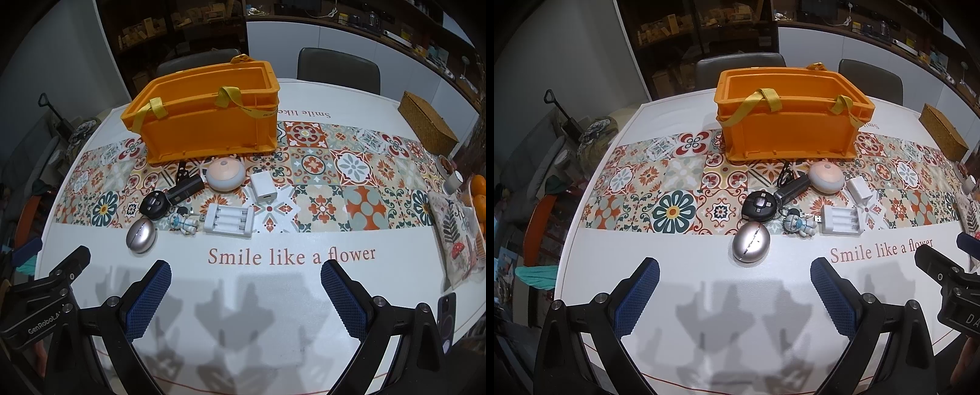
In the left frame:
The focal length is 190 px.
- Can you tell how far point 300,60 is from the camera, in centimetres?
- The depth is 51.0 cm.
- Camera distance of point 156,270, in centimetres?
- It's 9.4 cm away.
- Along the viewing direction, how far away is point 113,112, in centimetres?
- I'd estimate 61.2 cm.
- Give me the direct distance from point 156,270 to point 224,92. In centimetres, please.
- They're about 25.7 cm apart.
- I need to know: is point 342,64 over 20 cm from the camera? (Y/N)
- Y
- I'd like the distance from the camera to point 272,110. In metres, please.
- The depth is 0.281 m.
